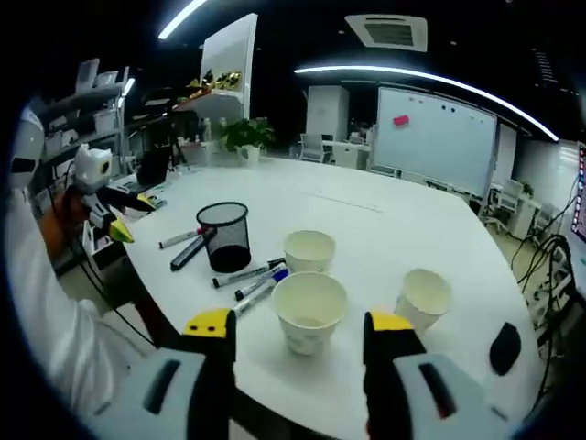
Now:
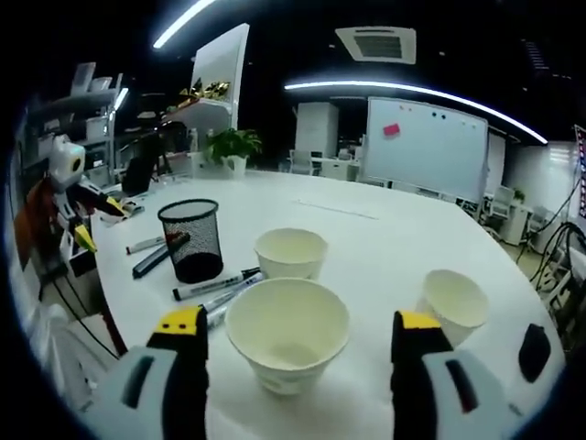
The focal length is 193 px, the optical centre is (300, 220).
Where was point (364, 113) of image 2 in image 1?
[375, 100]
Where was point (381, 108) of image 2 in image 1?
[391, 99]
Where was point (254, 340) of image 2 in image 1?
[283, 315]
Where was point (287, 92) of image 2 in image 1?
[297, 75]
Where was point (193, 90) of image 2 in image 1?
[204, 81]
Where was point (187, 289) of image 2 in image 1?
[224, 277]
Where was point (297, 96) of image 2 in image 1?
[307, 80]
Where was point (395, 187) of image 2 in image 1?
[403, 177]
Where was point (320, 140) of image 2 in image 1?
[331, 123]
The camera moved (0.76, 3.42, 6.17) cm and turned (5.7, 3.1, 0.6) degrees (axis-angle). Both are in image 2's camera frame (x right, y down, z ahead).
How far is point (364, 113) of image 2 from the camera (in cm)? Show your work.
Match in image 1: (375, 100)
Lens distortion: too large to triangulate
Estimated depth ≈ 496.5 cm
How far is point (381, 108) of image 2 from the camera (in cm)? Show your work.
Match in image 1: (391, 99)
Lens distortion: too large to triangulate
Estimated depth ≈ 108.3 cm
